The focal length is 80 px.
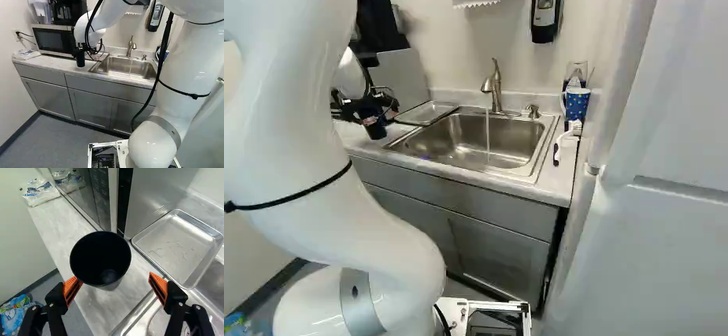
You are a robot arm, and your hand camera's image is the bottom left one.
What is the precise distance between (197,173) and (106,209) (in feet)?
1.437

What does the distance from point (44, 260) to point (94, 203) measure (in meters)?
1.042

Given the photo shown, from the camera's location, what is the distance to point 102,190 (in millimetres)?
161

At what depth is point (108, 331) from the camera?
0.207m

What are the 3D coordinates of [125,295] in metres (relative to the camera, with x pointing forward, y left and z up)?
(0.245, -0.030, -0.119)

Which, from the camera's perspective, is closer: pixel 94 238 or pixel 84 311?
pixel 94 238

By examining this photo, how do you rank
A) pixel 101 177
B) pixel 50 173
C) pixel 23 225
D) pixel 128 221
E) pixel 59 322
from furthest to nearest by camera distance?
pixel 23 225 → pixel 50 173 → pixel 128 221 → pixel 101 177 → pixel 59 322

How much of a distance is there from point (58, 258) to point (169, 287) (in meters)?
0.342

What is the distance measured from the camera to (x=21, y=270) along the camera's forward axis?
83.6 centimetres

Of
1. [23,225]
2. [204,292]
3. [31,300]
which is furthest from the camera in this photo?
[31,300]

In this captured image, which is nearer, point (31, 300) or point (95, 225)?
point (95, 225)

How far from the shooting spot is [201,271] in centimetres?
25.5

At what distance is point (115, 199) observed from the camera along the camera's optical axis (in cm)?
14.3

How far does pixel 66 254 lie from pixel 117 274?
205 mm

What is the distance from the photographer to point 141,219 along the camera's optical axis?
0.828 feet

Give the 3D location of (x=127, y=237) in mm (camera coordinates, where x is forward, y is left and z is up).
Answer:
(275, -40, 60)

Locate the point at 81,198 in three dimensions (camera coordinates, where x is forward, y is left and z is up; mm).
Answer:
(270, 109, 186)

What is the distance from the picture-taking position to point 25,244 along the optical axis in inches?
27.24

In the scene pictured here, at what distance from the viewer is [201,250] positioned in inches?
12.41

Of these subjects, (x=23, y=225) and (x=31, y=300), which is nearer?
(x=23, y=225)

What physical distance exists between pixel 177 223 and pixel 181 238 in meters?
0.094

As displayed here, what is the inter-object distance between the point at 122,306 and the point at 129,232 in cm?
21.9

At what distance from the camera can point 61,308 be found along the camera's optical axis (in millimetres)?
113
